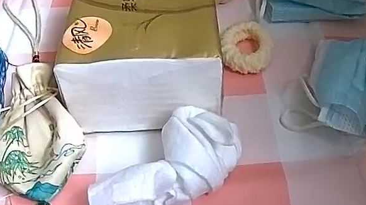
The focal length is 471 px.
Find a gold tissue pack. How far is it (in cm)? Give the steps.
Location: (141, 31)
Edges: (60, 40), (219, 36)
Span in pixels = √((219 - 60)² + (40 - 36)²) = 159 px
Physical span ≈ 9.5 cm
Distance = focal length × physical span / span in pixels = 471 × 9.5 / 159 = 28.1 cm
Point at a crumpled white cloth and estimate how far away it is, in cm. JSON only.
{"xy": [185, 163], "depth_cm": 24.8}
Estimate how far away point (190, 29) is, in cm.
27.3
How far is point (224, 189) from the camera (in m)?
0.274
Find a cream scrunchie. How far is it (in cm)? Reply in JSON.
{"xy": [246, 48], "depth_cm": 35.7}
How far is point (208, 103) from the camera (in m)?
0.286
